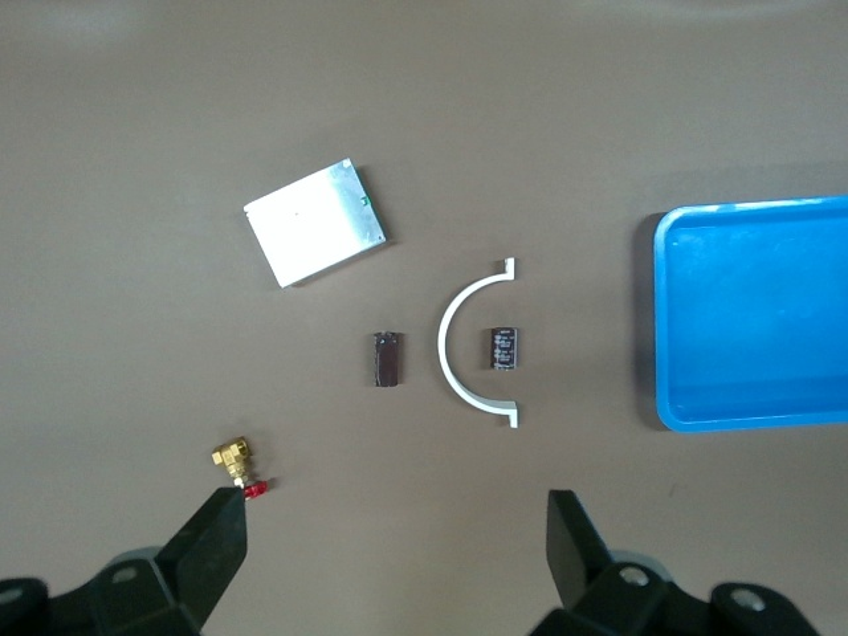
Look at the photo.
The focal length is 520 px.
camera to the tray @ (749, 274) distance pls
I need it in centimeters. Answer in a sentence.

From where the picture was taken, the tray @ (749, 274) is about 61 cm away.

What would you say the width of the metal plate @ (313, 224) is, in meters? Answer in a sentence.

The span of the metal plate @ (313, 224) from edge to edge is 0.13 m.

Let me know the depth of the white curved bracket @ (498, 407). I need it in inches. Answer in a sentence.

The range from the camera to the white curved bracket @ (498, 407) is 24 in.

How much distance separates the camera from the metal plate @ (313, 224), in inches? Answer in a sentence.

In camera coordinates, the metal plate @ (313, 224) has a depth of 22 in.

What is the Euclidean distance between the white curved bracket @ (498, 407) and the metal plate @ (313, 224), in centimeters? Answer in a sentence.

A straight line from the white curved bracket @ (498, 407) to the metal plate @ (313, 224) would be 30 cm long.

